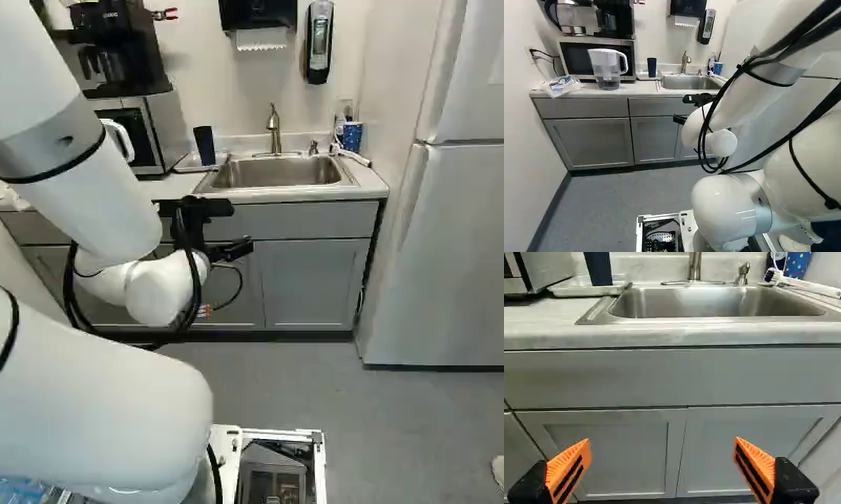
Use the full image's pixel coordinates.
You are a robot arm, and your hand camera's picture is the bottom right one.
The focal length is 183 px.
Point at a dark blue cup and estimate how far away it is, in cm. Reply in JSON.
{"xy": [595, 254], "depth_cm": 56.4}
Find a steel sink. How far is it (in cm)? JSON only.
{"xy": [714, 304], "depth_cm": 74.5}
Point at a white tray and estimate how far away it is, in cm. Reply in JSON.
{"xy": [571, 289], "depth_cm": 54.4}
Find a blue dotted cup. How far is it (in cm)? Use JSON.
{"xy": [798, 257], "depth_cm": 64.7}
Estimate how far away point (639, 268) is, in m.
0.77
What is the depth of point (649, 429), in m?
0.56
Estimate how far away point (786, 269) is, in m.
0.69
